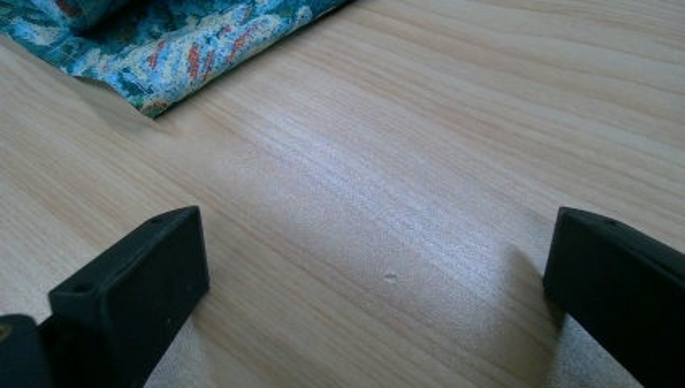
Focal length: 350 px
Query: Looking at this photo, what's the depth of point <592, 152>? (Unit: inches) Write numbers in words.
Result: five inches
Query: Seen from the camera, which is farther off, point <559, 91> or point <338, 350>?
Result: point <559, 91>
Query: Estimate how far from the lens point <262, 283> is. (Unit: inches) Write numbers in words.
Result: four inches
